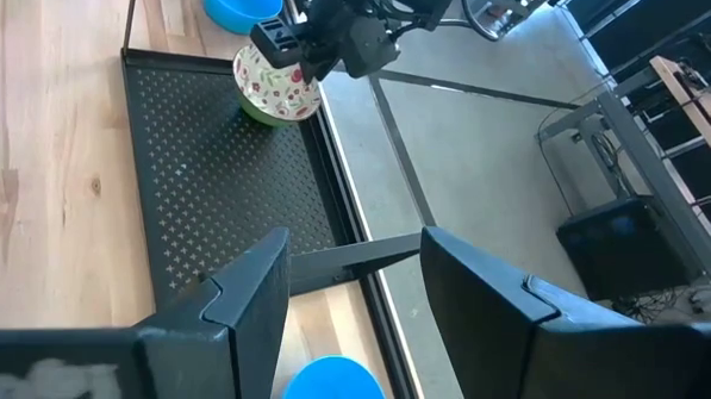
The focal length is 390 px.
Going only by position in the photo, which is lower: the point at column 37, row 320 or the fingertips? the point at column 37, row 320
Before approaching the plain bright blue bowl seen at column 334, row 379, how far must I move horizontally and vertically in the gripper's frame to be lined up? left 0.5 cm / down 26.1 cm
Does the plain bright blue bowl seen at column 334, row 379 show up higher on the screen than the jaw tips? nope
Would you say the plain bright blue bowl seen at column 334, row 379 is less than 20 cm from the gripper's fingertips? nope
